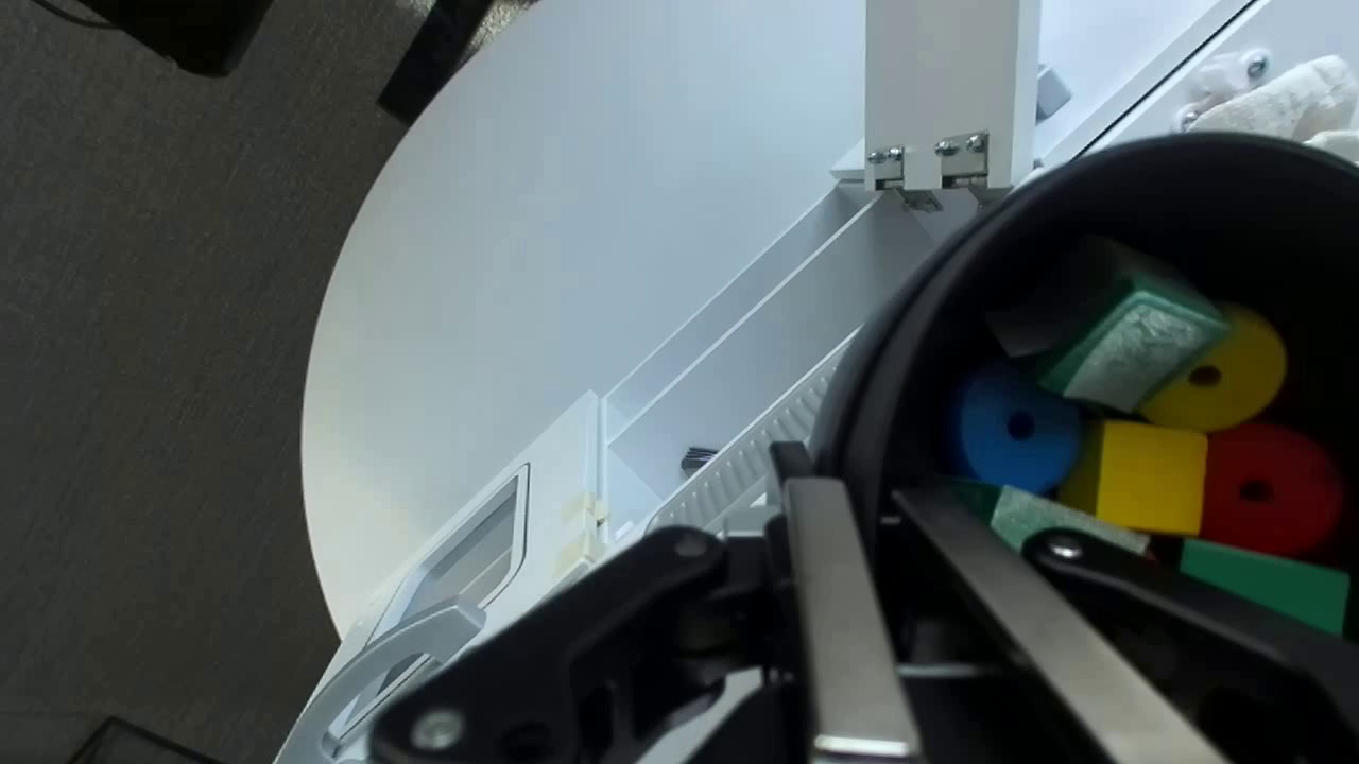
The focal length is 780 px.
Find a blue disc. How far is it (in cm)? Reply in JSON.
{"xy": [993, 412], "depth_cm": 18.2}
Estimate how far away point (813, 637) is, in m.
0.090
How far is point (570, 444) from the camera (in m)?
0.524
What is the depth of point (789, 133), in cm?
63.4
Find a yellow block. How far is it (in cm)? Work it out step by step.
Position in the image: (1134, 481)
Opposite edges: (1126, 526), (1143, 425)
Span in pixels = sqrt((1143 - 1126)^2 + (526 - 425)^2) = 102 px
Real span ≈ 2.3 cm
Depth = focal length * real span / span in pixels = 780 * 2.3 / 102 = 17.6 cm
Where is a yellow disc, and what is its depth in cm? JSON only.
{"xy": [1210, 401], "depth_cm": 17.9}
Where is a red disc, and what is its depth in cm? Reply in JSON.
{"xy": [1276, 513], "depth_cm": 17.9}
